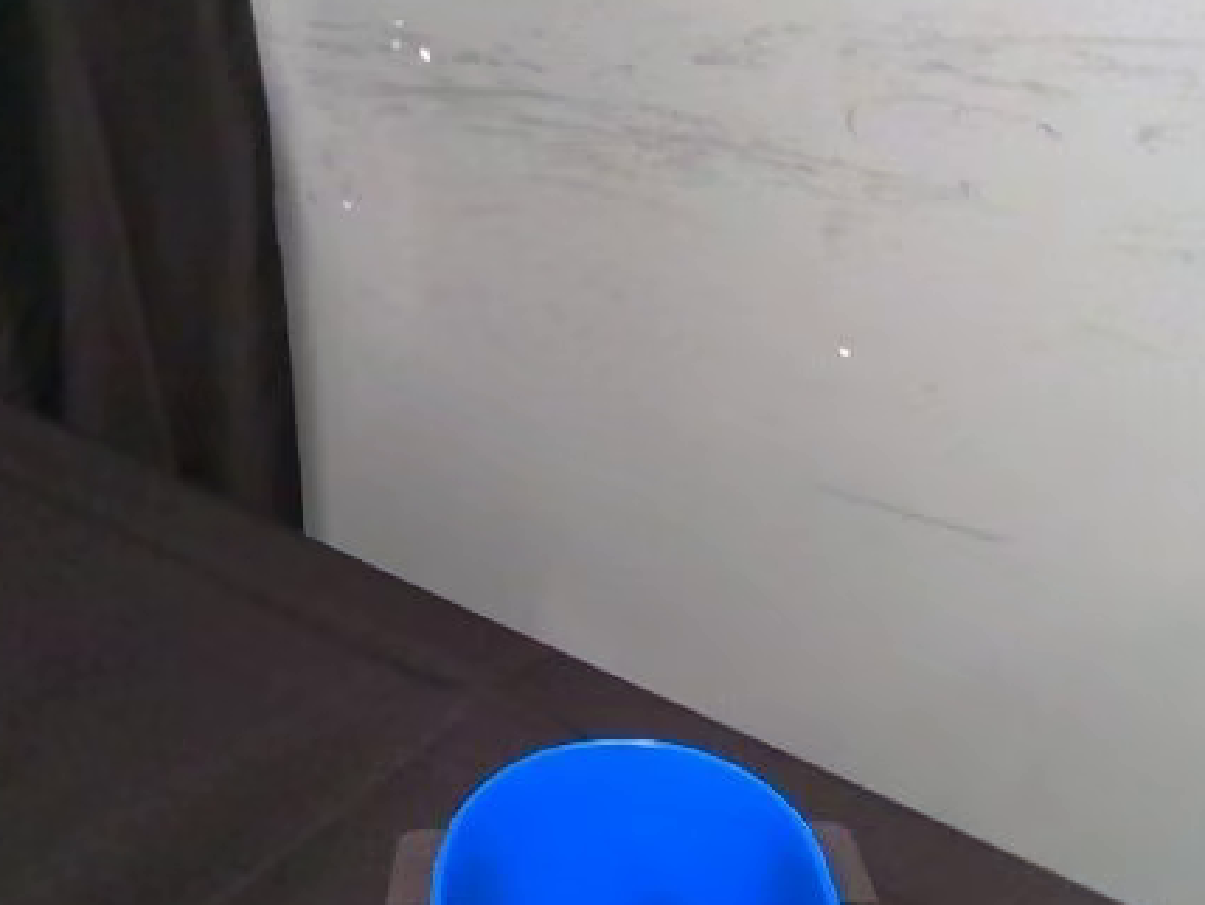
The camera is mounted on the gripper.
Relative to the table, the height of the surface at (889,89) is 0.185 meters.
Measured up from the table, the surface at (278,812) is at 0.000 meters.
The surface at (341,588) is 0.000 meters above the table.
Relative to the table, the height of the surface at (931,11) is 0.222 meters.
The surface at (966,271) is 0.099 meters above the table.
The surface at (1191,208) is 0.147 meters above the table.
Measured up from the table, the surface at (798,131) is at 0.158 meters.
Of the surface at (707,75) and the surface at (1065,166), the surface at (707,75) is higher.
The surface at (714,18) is 0.212 meters above the table.
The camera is 0.262 meters above the table.
